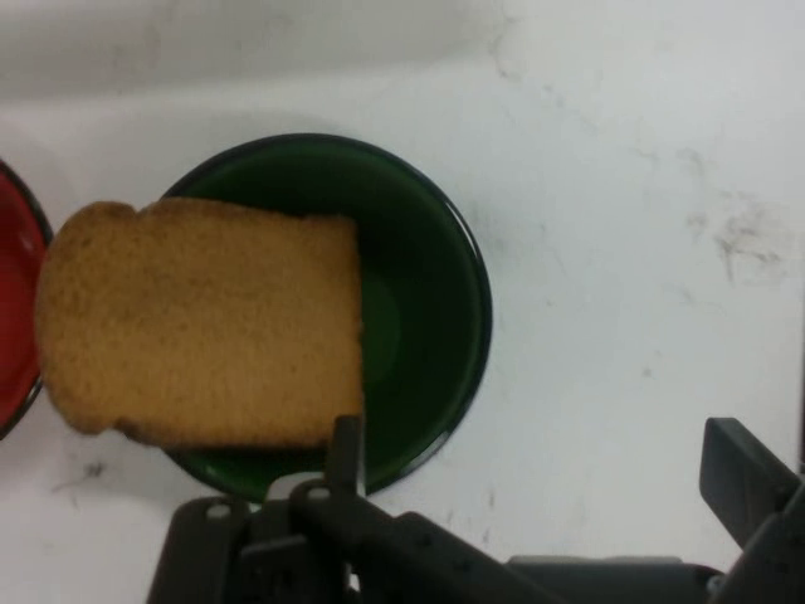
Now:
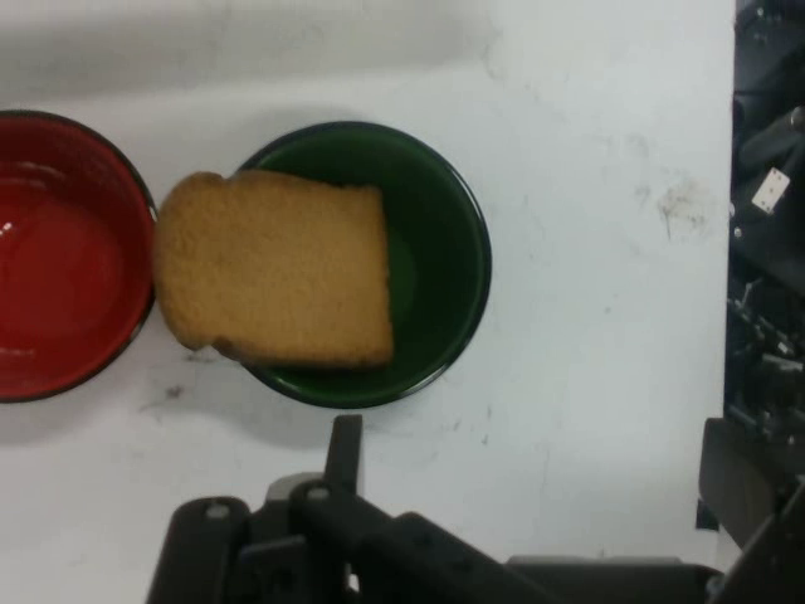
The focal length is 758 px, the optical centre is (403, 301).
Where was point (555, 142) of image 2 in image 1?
[582, 158]
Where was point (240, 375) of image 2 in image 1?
hidden
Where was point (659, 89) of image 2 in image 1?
[719, 90]
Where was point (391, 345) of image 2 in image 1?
[364, 419]
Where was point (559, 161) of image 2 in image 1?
[586, 182]
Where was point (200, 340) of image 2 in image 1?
[92, 424]
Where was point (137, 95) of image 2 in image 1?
[63, 99]
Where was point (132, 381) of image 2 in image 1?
[45, 455]
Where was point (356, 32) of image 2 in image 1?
[333, 19]
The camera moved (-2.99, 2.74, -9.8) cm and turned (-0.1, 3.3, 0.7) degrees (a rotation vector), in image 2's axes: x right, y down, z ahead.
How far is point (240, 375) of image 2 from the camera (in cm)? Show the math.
Match in image 1: hidden, so can't triangulate
Depth by eye: about 45.5 cm
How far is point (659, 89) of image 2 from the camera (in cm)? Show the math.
Match in image 1: (719, 90)
Lens distortion: small
Corrected for the turn = (719, 90) rotated by (0.1, -3.3, -0.7) degrees = (667, 90)
Shift in x = 667 - 659 = 8 px, too small to triangulate
Depth by eye: about 48.2 cm
